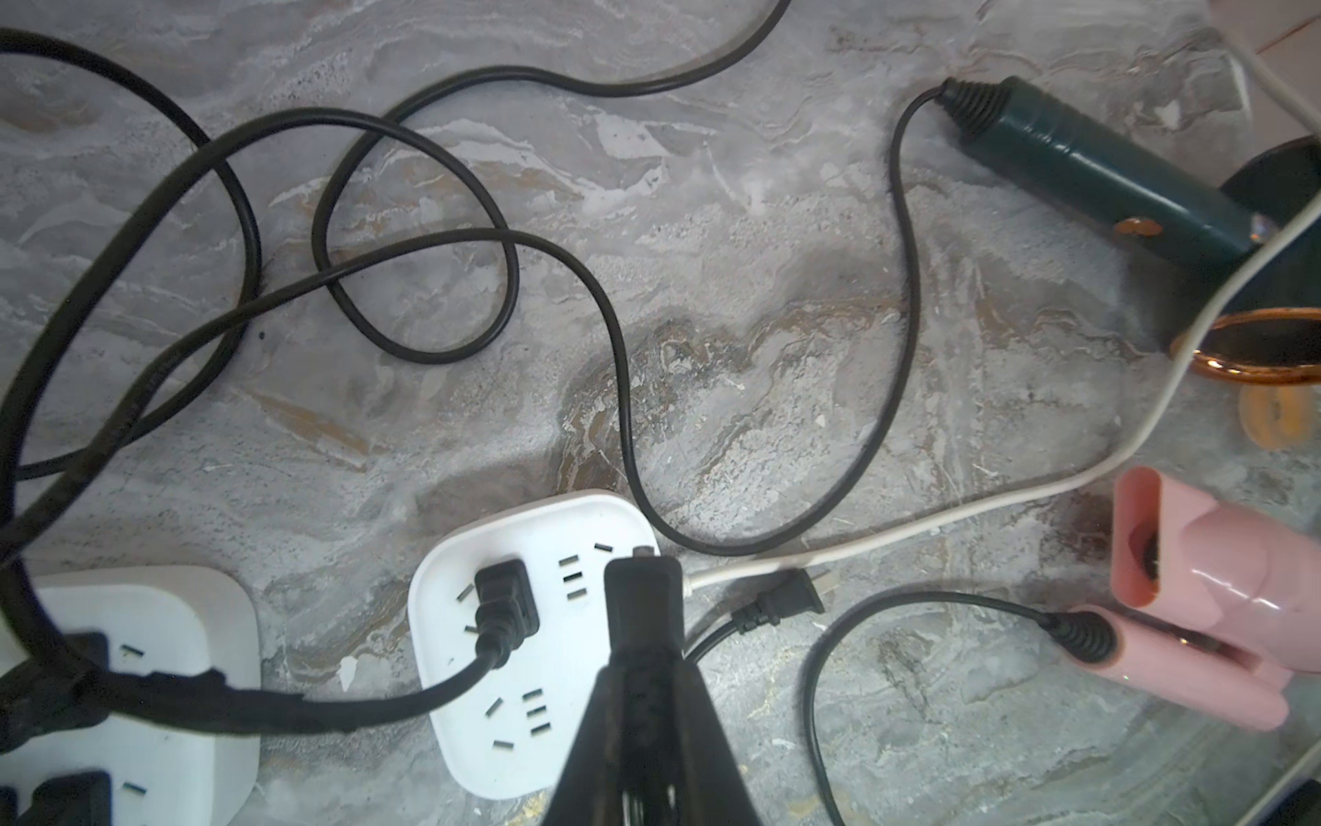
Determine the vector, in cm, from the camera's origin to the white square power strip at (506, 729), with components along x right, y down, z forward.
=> -5.2, 10.6, 17.1
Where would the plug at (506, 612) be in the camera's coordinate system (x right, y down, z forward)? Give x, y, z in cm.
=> -4.8, 6.1, 15.8
